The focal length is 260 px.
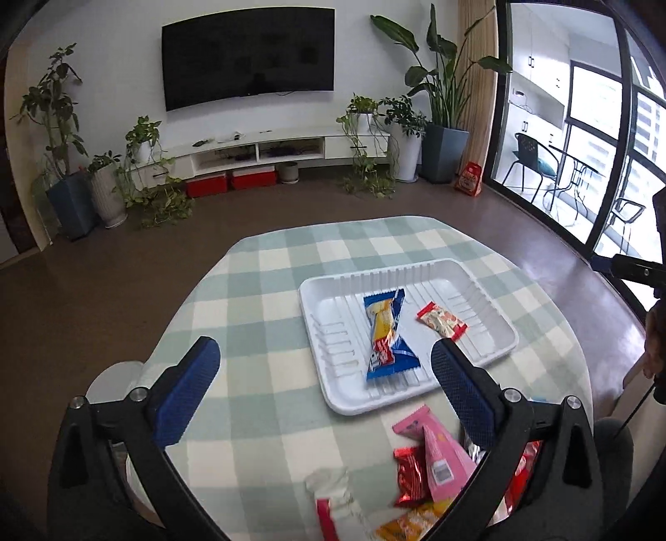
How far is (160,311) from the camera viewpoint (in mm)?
1033

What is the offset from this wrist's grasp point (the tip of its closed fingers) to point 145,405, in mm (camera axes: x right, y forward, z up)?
(-54, -76, -7)

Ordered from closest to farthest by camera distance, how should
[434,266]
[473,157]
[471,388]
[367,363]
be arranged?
[471,388]
[367,363]
[434,266]
[473,157]

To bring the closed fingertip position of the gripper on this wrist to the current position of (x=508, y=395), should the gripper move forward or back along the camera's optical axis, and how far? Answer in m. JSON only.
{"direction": "back", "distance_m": 0.072}

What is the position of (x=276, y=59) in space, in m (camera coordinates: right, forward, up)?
(-0.391, 1.524, 1.658)

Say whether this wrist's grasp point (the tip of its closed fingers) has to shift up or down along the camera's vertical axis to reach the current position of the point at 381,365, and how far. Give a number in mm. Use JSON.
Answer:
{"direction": "down", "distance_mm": 80}

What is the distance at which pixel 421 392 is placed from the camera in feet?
0.823

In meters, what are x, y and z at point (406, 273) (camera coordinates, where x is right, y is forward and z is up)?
(0.137, 0.421, -0.010)

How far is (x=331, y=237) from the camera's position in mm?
525

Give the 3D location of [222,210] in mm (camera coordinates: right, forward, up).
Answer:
(-766, 1771, 419)

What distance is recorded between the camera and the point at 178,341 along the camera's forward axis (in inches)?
12.85

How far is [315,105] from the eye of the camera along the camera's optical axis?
6.416ft

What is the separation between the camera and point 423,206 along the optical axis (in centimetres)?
187.7

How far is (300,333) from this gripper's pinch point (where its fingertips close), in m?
0.232

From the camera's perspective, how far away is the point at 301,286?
1.238ft

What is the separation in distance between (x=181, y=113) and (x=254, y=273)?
2.102 meters

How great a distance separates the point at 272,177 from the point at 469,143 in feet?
6.534

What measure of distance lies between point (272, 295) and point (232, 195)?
1825 millimetres

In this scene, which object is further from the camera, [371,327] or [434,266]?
[434,266]

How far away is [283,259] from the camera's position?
0.478 metres

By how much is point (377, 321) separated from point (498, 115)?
298.1cm

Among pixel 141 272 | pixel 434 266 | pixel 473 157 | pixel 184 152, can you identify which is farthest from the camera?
pixel 473 157

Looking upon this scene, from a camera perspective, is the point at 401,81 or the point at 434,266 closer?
the point at 434,266

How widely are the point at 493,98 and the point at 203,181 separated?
284.2 centimetres

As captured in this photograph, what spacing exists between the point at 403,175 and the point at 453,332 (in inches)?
85.42

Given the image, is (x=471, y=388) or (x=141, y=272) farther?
(x=141, y=272)

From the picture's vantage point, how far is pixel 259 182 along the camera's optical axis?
203.8 centimetres
